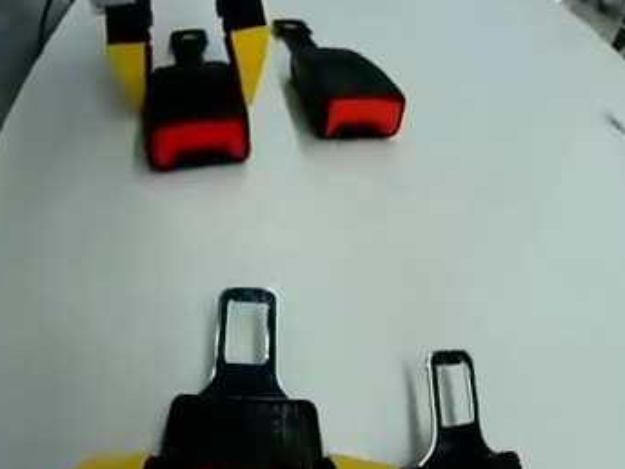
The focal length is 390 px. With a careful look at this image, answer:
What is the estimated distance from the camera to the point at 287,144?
216 mm

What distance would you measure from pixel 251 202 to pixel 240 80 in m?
0.072

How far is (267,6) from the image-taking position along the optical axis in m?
0.332

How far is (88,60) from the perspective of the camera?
24.8 centimetres

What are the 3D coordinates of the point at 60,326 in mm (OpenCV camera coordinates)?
(-106, 38, 135)

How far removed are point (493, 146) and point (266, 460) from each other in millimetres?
254

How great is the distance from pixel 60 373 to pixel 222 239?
9.4cm

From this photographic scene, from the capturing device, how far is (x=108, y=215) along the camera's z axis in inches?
6.70

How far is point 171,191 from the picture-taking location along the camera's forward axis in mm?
184

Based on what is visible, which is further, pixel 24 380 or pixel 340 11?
pixel 340 11

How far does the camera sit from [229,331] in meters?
0.150

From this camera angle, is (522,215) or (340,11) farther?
(340,11)

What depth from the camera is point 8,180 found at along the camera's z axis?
17.2 centimetres

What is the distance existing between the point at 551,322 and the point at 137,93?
0.264 meters

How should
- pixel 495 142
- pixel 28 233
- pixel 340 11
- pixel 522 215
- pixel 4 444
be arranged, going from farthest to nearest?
pixel 340 11 > pixel 495 142 > pixel 522 215 > pixel 28 233 > pixel 4 444

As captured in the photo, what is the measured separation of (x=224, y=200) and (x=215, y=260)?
3.4 cm

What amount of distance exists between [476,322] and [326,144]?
0.127 meters

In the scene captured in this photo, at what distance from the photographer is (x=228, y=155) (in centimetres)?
18.9

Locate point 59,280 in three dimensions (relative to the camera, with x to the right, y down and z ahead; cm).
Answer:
(-11.3, 1.9, 14.6)

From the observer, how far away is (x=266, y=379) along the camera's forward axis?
5.33 inches

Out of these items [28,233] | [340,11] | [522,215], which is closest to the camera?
[28,233]

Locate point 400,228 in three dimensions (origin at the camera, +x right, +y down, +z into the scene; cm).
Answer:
(4.6, -0.4, 19.6)

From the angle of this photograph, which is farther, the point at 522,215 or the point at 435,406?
the point at 522,215
